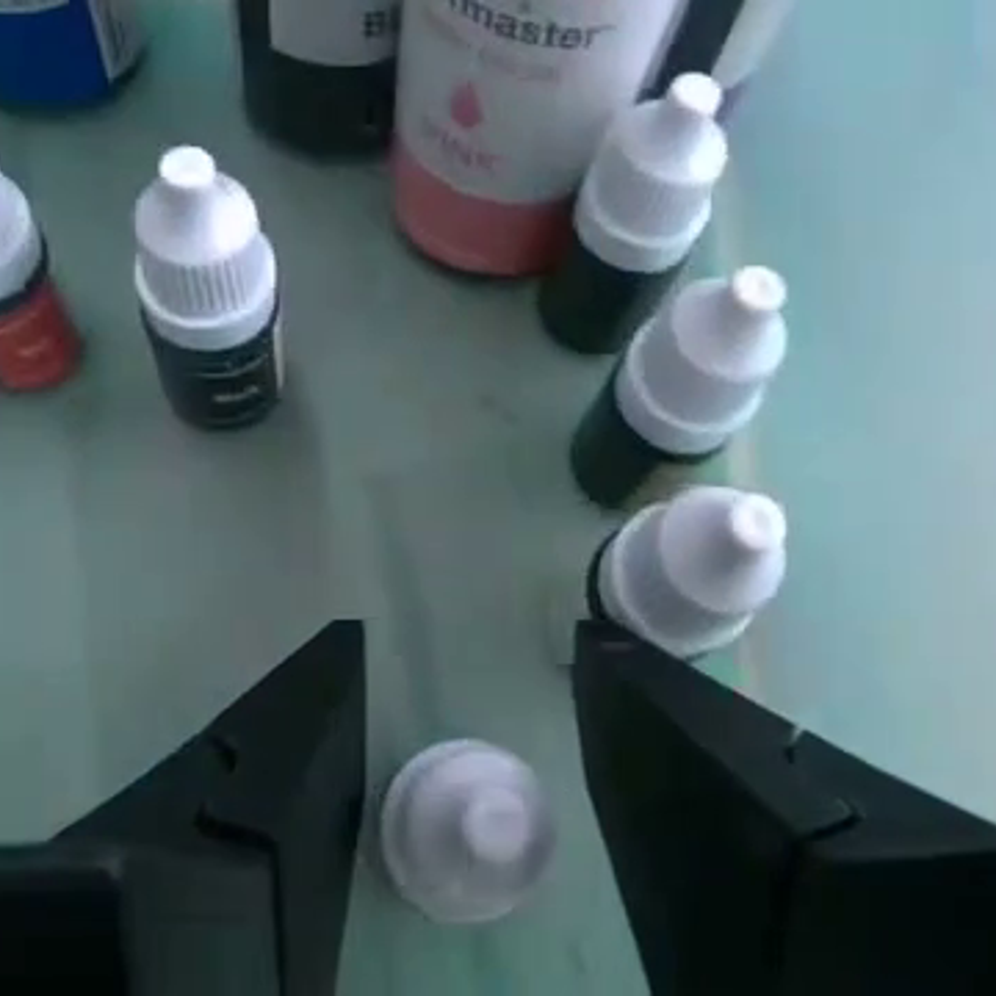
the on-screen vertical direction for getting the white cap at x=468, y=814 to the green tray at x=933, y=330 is up
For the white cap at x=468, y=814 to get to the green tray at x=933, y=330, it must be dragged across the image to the right.
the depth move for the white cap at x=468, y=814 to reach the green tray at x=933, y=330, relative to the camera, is farther
